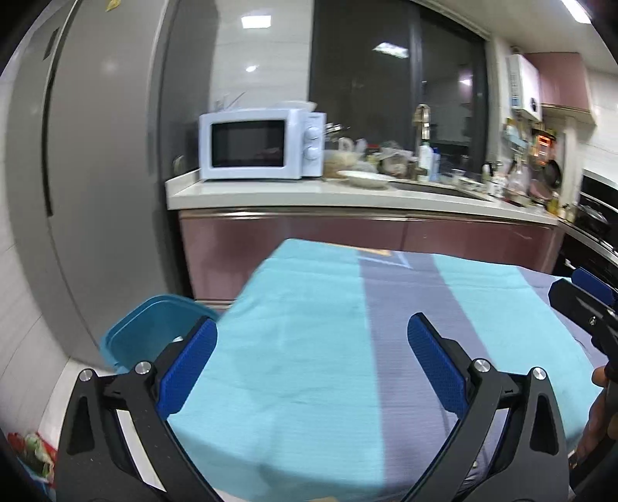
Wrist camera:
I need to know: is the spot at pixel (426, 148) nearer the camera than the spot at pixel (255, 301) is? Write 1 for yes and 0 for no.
0
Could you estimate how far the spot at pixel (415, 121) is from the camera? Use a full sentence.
The spot at pixel (415, 121) is at a depth of 98.1 centimetres.
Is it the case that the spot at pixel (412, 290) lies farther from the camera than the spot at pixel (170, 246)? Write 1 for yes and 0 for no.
0
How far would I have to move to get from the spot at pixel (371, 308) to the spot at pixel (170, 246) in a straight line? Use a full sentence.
The Euclidean distance from the spot at pixel (371, 308) to the spot at pixel (170, 246) measures 61.7 centimetres.
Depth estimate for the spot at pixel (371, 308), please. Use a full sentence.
The range from the camera to the spot at pixel (371, 308) is 33.2 centimetres.
